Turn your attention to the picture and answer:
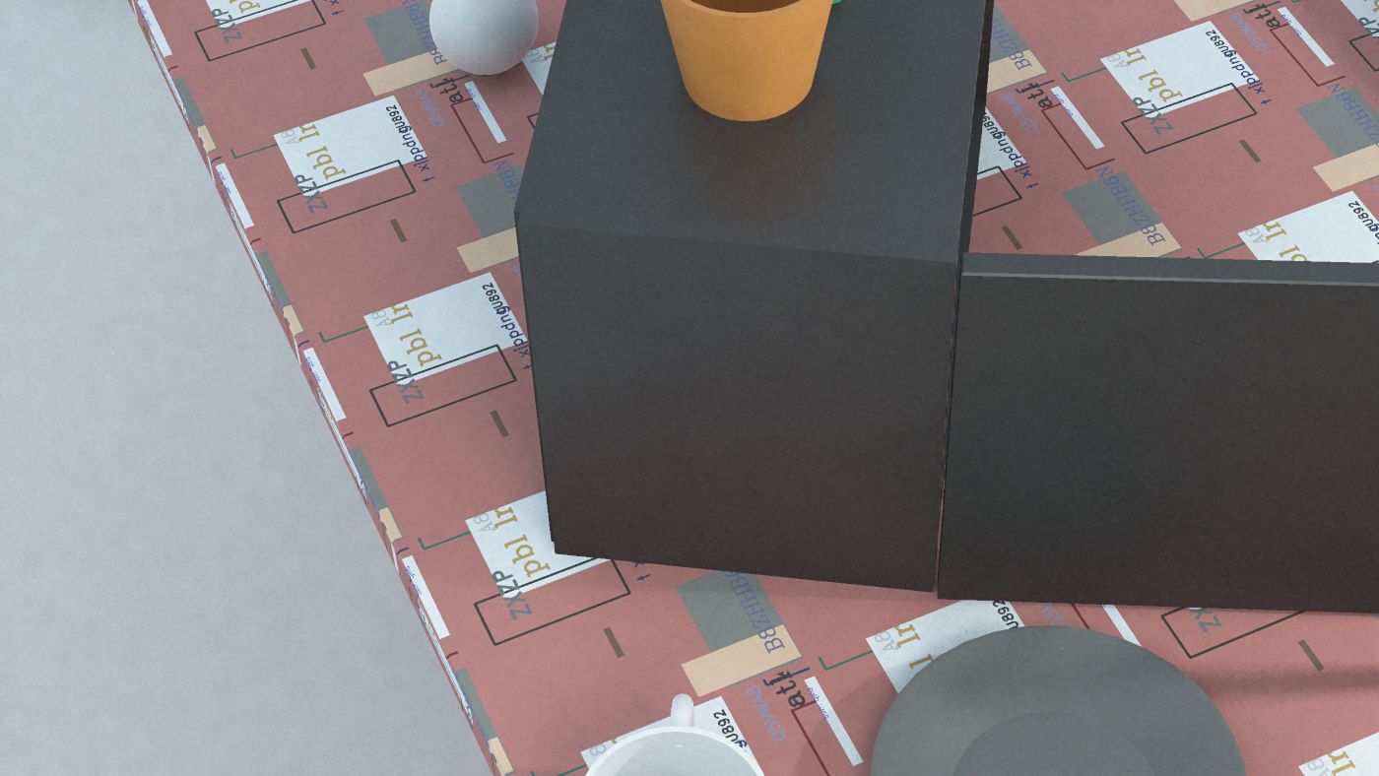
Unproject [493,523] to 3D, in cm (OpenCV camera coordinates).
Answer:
(-10.6, 7.3, 148.8)

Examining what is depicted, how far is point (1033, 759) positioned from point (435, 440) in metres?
0.38

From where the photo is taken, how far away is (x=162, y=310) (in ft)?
8.29

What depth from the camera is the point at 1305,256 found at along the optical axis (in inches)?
62.70

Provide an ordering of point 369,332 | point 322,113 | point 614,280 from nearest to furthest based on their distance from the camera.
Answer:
point 614,280, point 369,332, point 322,113

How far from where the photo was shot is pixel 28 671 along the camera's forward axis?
7.484 ft

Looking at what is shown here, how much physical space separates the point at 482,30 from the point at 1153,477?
1.746 ft

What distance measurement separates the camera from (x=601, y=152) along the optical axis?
130.0 cm

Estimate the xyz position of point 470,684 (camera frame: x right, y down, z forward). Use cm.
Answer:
(-11.3, 15.3, 142.3)

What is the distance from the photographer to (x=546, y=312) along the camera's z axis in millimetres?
1319

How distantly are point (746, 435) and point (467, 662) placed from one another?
0.644 feet

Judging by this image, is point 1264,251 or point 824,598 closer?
point 824,598

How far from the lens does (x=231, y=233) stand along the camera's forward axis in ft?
8.48

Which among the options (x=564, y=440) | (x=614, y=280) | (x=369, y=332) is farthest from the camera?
(x=369, y=332)

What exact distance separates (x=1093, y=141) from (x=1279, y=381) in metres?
0.39

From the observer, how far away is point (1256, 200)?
1.62 meters

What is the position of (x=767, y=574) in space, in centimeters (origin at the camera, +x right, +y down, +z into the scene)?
(4.1, 9.9, 146.0)

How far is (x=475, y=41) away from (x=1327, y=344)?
1.987 ft

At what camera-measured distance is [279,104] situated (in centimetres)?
169.4

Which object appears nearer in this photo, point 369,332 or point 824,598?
point 824,598

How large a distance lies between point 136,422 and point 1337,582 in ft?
4.33

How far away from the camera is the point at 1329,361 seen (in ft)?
4.19
